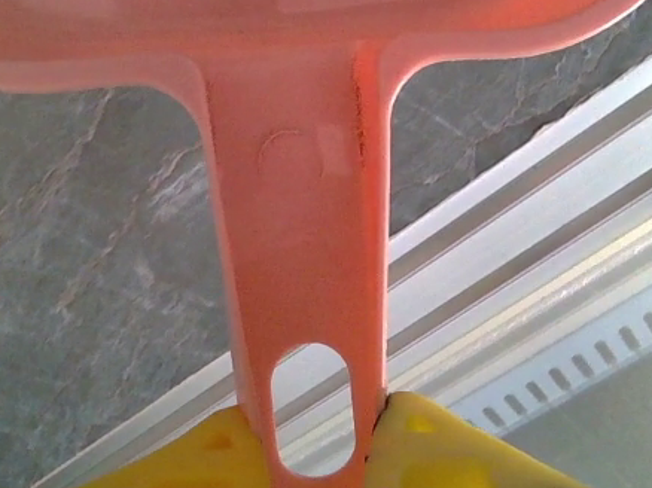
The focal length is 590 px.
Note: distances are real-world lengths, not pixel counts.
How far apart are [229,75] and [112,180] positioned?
11.1cm

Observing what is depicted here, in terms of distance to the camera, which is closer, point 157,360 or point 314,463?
point 157,360

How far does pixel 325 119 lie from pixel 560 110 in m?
0.13

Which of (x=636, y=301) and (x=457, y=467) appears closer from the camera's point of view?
(x=457, y=467)

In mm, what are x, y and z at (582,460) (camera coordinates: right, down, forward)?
(130, 110, 305)

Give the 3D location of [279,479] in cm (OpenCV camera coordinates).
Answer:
(-0.7, 3.7, 9.2)

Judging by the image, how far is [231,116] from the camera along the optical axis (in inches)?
2.93

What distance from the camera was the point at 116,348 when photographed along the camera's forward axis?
0.689 feet

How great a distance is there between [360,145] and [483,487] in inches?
1.76

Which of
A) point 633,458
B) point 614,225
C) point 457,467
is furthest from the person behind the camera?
point 633,458

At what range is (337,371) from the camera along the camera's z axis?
0.24 m

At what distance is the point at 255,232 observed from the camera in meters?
0.08

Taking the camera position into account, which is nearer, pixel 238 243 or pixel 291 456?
pixel 238 243

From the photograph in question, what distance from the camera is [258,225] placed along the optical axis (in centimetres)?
7.9

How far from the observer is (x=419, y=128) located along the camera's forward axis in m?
0.18

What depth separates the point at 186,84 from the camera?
0.237 ft

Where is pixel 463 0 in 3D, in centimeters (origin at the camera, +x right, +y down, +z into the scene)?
(2.4, -4.3, 10.2)

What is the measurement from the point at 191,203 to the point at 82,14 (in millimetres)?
89

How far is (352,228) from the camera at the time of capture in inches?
3.20

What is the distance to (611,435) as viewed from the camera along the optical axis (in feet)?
0.96

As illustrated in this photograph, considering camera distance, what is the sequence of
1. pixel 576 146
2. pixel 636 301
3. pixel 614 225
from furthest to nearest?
pixel 636 301 > pixel 614 225 > pixel 576 146

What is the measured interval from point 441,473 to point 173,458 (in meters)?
0.03

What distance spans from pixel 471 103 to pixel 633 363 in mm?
157
